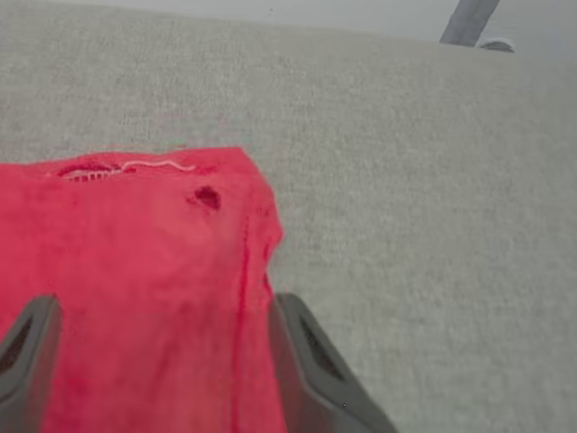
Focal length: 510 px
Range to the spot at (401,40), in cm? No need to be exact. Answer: 31 centimeters
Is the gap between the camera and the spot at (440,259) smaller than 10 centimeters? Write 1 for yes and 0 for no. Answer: 0
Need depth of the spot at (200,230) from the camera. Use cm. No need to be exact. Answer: 17 centimeters
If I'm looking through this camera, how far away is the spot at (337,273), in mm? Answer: 186 millimeters
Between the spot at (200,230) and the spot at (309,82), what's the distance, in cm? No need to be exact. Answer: 12 centimeters
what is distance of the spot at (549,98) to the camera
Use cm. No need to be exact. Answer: 30 centimeters
